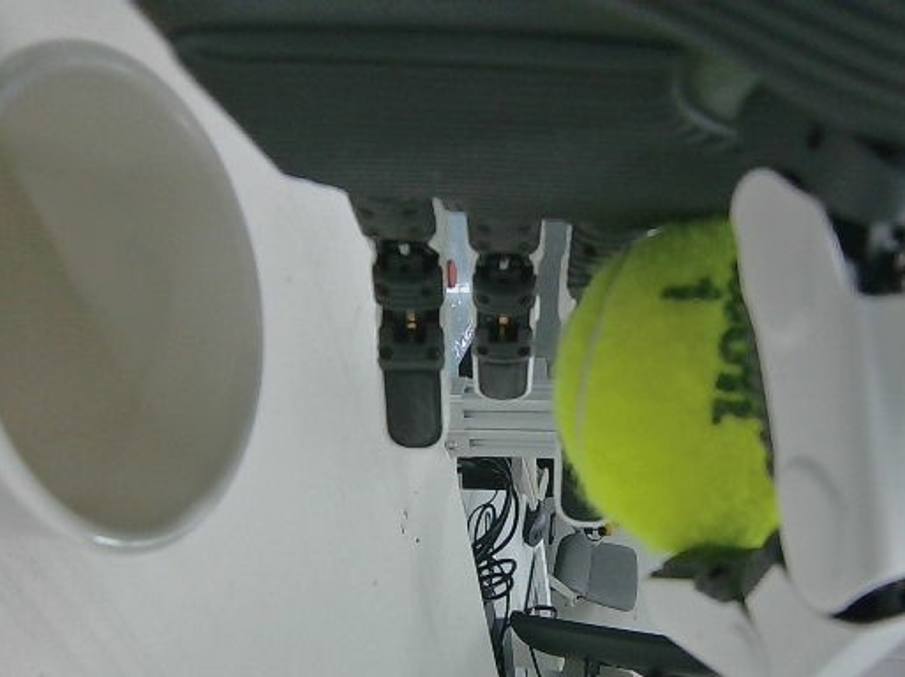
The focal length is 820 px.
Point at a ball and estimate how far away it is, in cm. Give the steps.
Location: (665, 388)
Endpoints: (634, 242), (681, 554)
Span in pixels = √((681 − 634)² + (554 − 242)²) = 316 px
Actual span ≈ 4.5 cm
Distance = focal length × actual span ÷ span in pixels = 820 × 4.5 ÷ 316 = 11.7 cm
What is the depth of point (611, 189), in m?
0.098
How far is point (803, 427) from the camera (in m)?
0.082
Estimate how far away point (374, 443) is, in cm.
53.4
